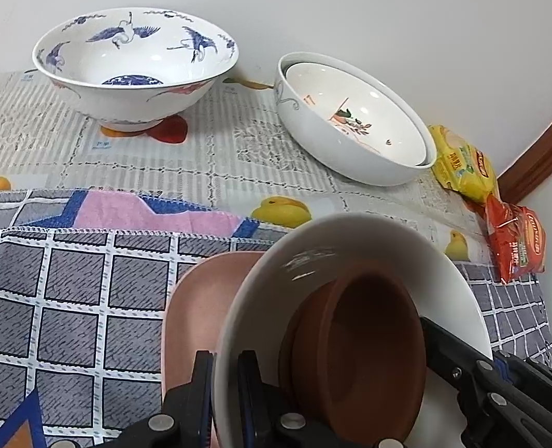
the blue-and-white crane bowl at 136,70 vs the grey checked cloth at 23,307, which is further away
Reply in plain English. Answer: The blue-and-white crane bowl is further.
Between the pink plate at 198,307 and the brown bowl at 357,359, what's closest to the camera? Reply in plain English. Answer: Going with the brown bowl.
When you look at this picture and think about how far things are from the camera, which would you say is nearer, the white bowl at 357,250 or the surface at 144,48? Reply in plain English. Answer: The white bowl at 357,250, it seems.
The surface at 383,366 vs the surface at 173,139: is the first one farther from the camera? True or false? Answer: False
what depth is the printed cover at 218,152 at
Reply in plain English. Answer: Its depth is about 11.3in.
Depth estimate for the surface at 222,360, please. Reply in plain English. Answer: 3.1in, roughly.
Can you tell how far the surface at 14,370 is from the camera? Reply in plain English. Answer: Looks like 4.7in.
